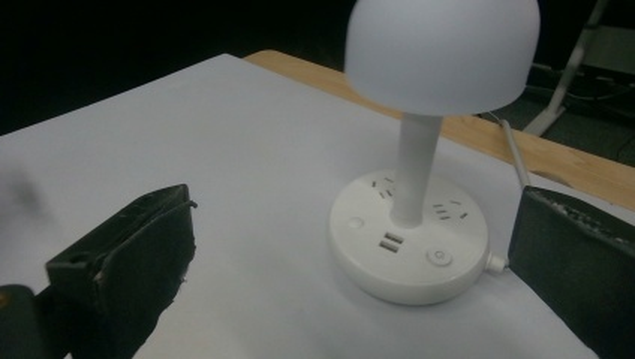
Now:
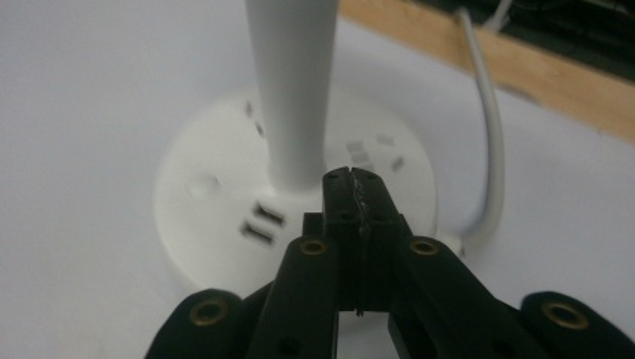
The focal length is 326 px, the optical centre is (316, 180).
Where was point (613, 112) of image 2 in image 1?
[631, 191]
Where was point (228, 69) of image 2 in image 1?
[348, 160]
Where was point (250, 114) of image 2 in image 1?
[374, 186]
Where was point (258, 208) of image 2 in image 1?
[386, 235]
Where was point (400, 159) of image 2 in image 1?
[465, 214]
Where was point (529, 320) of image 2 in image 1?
on the gripper
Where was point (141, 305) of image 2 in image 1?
[318, 288]
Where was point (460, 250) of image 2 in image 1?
[504, 266]
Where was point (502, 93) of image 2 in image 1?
[537, 176]
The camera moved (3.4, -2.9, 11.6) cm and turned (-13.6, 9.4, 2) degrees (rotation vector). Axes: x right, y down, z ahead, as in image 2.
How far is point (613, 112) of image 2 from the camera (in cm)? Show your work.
Match in image 1: (631, 191)
Lens distortion: small
Without the rotation = (631, 191) rotated by (13.6, -9.4, -2) degrees = (545, 107)
Parallax in x = 545 - 613 = -68 px
Pixels from centre = 545 - 316 = 229 px
Depth = (focal length × move right - pixels from centre × move ahead) / parallax = (326 × 3.4 - 229 × 11.6) / (-68) = (1108.4 - 2656.4) / (-68) = -1548 / (-68) = 22.8 cm
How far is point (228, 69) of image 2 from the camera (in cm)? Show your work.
Match in image 1: (348, 160)
Lens distortion: small
Without the rotation = (348, 160) rotated by (13.6, -9.4, -2) degrees = (292, 79)
Parallax in x = 292 - 228 = 64 px
Pixels from centre = 292 - 316 = -24 px
Depth = (focal length × move right - pixels from centre × move ahead) / parallax = (326 × 3.4 - (-24) × 11.6) / 64 = (1108.4 - (-278.4)) / 64 = 1386.8 / 64 = 21.7 cm
